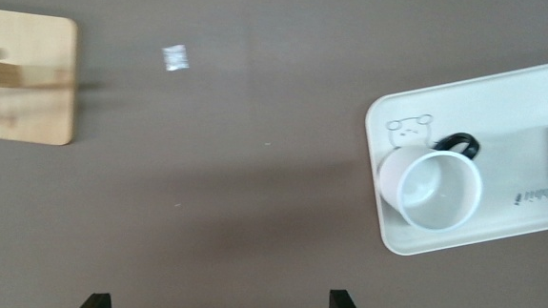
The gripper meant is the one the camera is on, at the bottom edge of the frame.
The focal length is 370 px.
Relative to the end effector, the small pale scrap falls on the left.
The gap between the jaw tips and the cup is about 425mm.
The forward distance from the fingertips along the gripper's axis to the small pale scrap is 320mm.
